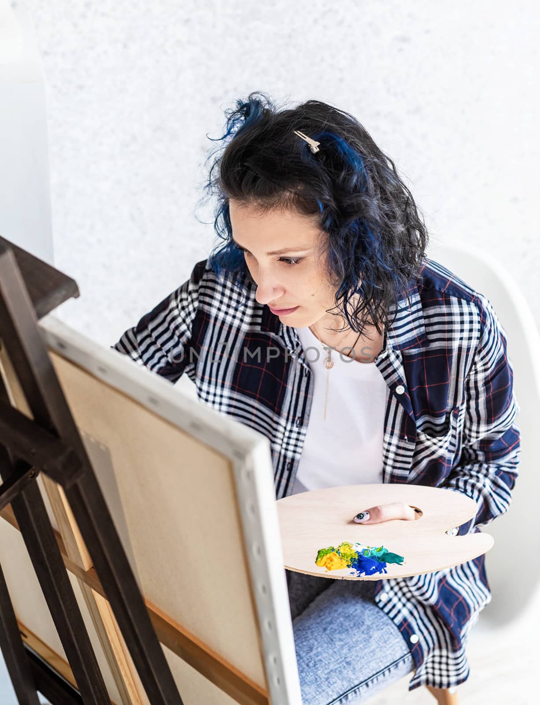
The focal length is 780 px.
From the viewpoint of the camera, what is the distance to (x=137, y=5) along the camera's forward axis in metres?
2.36

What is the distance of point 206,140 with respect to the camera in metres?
2.51

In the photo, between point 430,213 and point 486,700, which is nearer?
point 486,700

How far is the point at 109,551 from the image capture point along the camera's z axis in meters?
0.73

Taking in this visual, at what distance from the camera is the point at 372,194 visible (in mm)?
1168

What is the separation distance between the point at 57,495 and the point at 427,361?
0.67 metres

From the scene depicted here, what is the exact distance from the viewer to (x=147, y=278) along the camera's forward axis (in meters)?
2.57

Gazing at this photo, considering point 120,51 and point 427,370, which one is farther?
point 120,51

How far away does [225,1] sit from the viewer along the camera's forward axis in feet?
7.90

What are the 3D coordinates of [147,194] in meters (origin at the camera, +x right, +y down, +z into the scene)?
(-0.40, -0.51, 2.54)

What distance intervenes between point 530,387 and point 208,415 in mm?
1007

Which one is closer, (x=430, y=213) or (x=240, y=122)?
(x=240, y=122)

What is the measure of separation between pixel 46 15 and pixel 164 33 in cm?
35

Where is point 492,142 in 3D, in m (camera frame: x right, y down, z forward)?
(0.75, -0.70, 2.63)

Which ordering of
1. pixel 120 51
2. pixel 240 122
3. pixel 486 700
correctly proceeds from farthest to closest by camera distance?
pixel 120 51
pixel 486 700
pixel 240 122

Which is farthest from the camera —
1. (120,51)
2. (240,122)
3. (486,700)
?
(120,51)

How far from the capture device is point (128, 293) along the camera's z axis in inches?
101

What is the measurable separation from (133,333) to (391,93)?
4.98 feet

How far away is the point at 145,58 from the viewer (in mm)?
2420

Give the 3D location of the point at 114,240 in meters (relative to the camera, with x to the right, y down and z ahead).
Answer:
(-0.51, -0.36, 2.55)

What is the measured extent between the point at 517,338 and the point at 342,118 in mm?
602

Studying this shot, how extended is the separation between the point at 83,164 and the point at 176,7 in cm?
56

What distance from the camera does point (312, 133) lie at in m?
1.13
